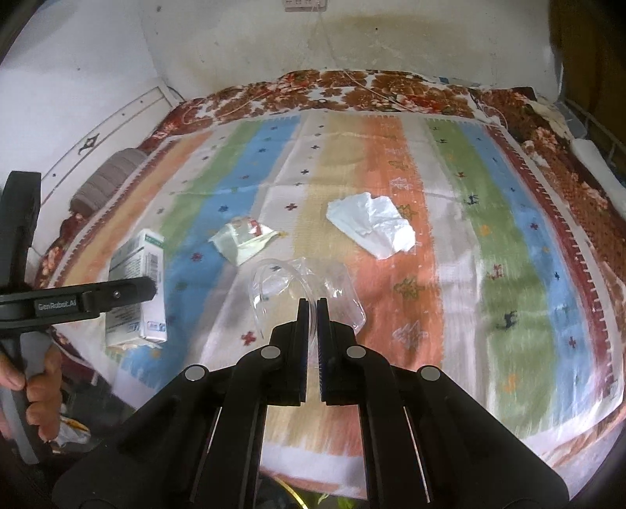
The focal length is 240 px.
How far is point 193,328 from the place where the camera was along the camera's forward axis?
0.298 meters

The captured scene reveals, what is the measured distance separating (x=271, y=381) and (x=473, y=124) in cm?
85.7

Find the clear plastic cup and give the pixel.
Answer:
[305, 293]

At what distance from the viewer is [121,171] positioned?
0.703 m

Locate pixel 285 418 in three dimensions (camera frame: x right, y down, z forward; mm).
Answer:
(-28, 175, 213)

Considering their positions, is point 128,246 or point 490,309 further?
point 490,309

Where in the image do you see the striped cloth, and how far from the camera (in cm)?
[490,274], 28.1 cm

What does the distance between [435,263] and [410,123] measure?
510mm

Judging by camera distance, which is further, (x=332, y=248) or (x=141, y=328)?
(x=332, y=248)

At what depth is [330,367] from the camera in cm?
7.4

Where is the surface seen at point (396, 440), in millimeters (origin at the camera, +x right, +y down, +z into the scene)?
(20, 43, 41)

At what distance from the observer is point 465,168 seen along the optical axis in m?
0.436

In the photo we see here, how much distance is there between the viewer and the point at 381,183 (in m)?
0.420

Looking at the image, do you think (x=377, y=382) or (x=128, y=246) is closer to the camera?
(x=377, y=382)

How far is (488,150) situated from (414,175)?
0.301 meters

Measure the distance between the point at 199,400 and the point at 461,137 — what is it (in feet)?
2.447

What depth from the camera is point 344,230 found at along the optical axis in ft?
1.189

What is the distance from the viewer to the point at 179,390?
0.184 ft

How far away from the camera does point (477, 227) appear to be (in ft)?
1.097

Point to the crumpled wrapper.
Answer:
(240, 241)
